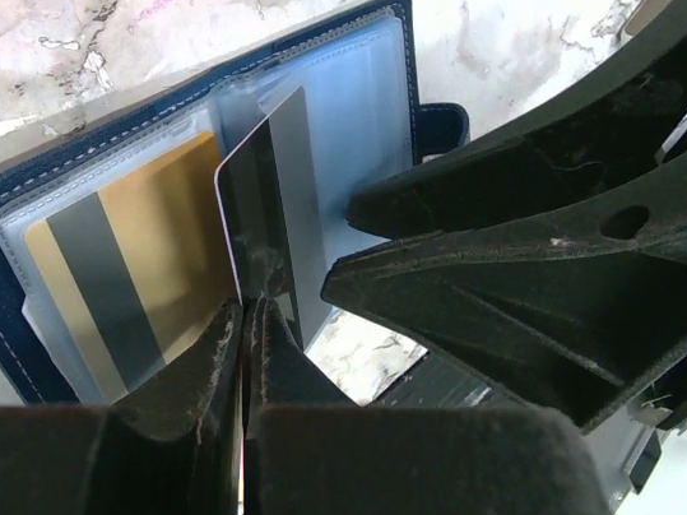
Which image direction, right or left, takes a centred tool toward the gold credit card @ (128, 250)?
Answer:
left
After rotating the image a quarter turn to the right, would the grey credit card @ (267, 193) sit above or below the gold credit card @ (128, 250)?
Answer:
below
